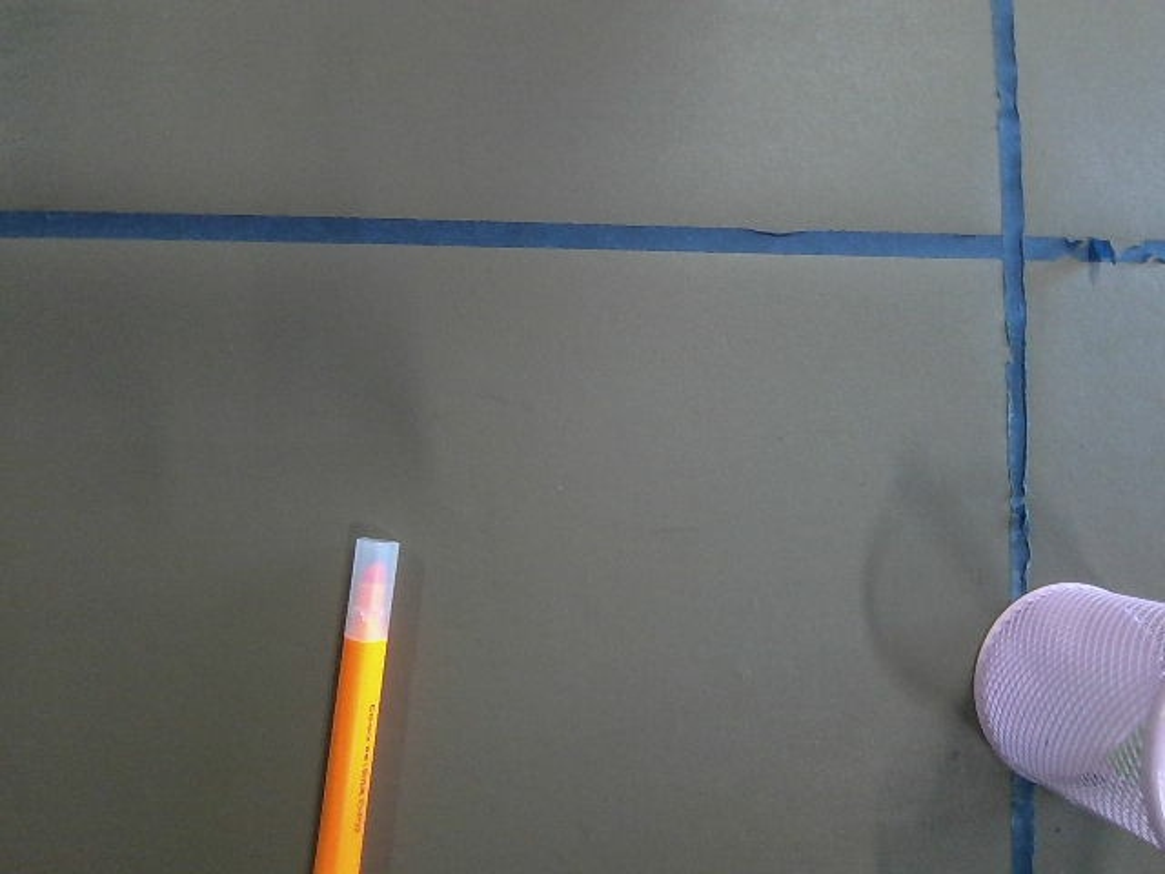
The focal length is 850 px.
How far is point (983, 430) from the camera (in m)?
0.344
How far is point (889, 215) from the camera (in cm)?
34.4
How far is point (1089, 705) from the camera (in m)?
0.281
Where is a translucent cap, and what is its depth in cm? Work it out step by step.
Location: (374, 565)
Opposite edges: (365, 639), (378, 541)
Size in pixels = √((378 - 365)² + (639 - 541)²) = 99 px
Actual size ≈ 3.5 cm
Depth = focal length · actual size / size in pixels = 850 · 3.5 / 99 = 30.1 cm
